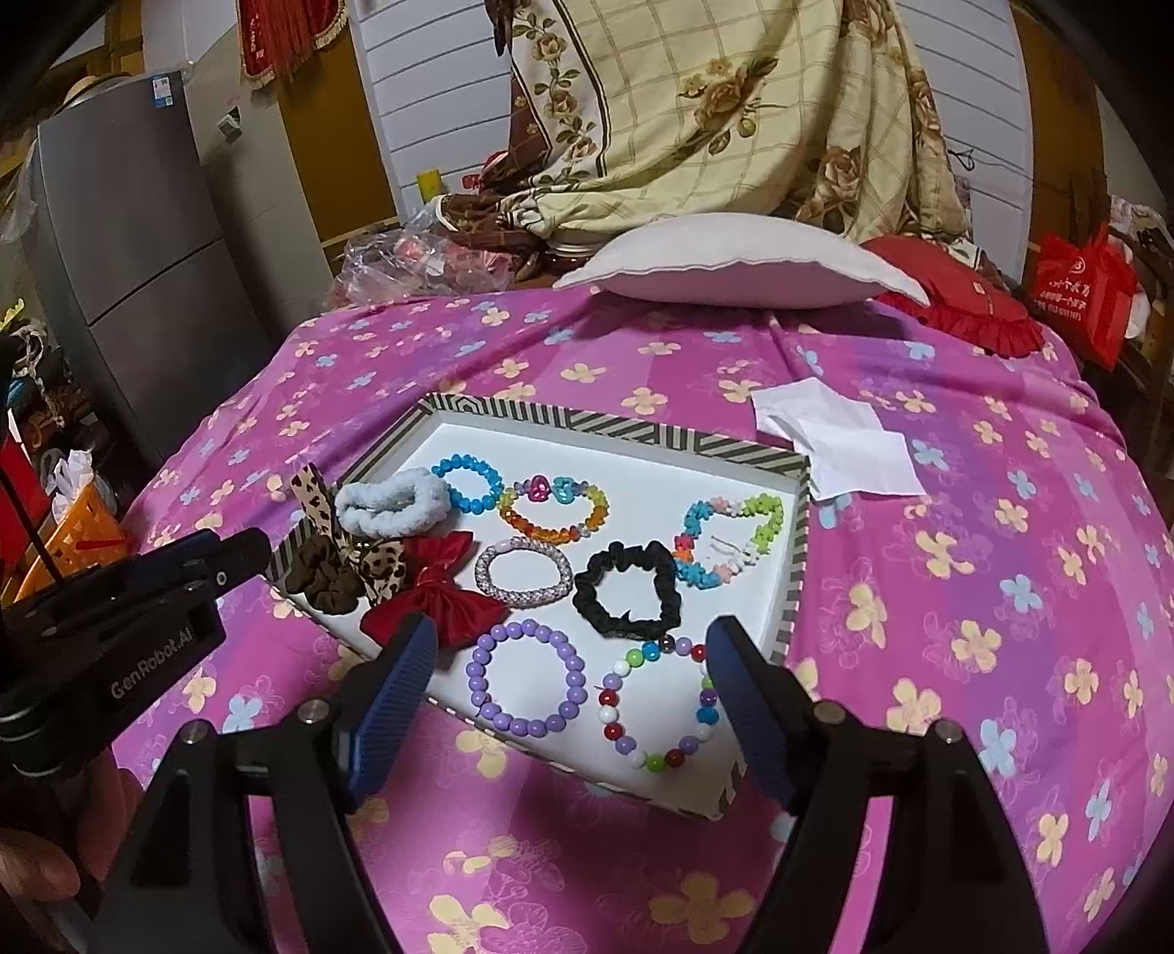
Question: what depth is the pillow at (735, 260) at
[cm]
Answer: 38.8 centimeters

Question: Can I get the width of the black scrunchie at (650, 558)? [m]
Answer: 0.058 meters

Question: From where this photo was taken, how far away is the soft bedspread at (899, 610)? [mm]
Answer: 211 millimeters

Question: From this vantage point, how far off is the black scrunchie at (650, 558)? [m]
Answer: 0.262 meters

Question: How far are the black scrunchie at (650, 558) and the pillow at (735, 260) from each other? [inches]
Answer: 13.1 inches

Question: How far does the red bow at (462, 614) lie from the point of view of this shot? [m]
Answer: 0.250 meters

